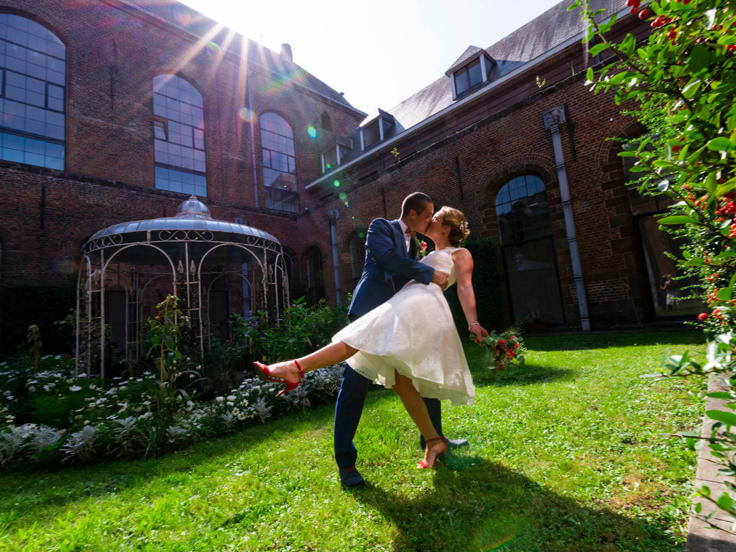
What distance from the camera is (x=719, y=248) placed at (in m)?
1.66

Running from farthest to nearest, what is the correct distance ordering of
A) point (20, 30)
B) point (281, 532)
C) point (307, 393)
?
point (20, 30) → point (307, 393) → point (281, 532)

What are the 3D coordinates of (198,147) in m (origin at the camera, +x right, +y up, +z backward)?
(-6.87, 5.22, -15.10)

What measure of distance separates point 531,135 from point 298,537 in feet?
33.2

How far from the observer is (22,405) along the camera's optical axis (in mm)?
4369

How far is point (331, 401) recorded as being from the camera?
449 cm

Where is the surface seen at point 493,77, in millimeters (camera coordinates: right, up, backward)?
(4500, 7115, -12995)

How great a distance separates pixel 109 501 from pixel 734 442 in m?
2.96

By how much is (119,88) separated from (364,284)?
1526 cm

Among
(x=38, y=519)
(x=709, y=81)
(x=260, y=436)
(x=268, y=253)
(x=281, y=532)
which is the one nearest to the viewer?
(x=709, y=81)

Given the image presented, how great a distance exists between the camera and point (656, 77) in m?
1.01

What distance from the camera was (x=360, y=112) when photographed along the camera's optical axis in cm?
2236

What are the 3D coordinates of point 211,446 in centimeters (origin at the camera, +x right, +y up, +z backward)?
(-136, -149, -324)

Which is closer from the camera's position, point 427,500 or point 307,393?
point 427,500

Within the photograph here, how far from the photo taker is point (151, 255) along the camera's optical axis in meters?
7.80

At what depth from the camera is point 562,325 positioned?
31.6ft

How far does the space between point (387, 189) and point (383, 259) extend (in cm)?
1071

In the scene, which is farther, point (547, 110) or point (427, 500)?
point (547, 110)

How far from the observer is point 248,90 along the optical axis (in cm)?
1688

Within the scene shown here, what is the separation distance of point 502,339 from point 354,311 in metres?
1.02

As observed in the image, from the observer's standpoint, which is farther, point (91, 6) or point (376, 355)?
point (91, 6)

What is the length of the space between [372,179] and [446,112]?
3.93m

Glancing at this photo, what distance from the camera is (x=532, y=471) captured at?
2.04 meters
